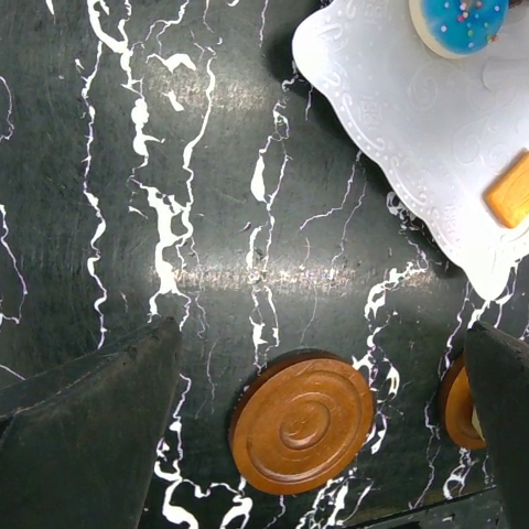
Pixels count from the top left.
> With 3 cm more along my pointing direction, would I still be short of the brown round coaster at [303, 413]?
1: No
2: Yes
2
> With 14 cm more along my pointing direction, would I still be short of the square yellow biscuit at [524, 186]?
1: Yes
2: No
1
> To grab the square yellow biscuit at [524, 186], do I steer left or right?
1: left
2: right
2
